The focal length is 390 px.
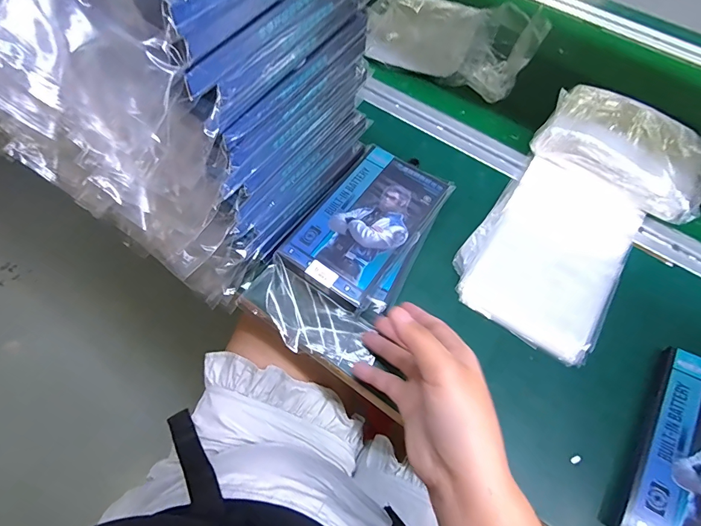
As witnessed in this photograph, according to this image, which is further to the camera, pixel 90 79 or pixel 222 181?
pixel 222 181

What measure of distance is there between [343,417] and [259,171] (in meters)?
0.292

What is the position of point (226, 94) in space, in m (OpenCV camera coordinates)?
(-0.074, -0.100, 0.230)

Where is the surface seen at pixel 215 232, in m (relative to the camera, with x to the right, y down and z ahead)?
(-0.105, -0.024, 0.301)

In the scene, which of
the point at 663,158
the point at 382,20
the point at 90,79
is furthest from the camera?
the point at 382,20

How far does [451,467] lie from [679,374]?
0.834ft

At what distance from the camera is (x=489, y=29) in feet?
1.585

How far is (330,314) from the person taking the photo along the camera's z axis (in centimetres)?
36.9

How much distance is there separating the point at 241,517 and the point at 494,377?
0.801ft

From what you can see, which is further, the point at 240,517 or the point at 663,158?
the point at 663,158

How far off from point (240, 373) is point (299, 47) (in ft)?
1.102

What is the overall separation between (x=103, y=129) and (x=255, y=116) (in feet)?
0.322

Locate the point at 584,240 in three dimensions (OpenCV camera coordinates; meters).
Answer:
(0.242, -0.023, 0.400)

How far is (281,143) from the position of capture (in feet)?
1.008

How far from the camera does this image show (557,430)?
0.335m

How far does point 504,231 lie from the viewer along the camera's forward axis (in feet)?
1.325

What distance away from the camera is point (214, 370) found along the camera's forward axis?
0.463 m

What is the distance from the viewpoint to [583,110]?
1.396 ft

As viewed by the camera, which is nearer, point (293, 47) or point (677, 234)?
point (293, 47)

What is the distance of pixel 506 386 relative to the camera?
0.345 meters

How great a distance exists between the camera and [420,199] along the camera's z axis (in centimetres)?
39.1

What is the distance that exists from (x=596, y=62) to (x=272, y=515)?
0.701 m

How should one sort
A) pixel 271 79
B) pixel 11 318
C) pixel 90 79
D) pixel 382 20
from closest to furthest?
pixel 90 79, pixel 271 79, pixel 382 20, pixel 11 318
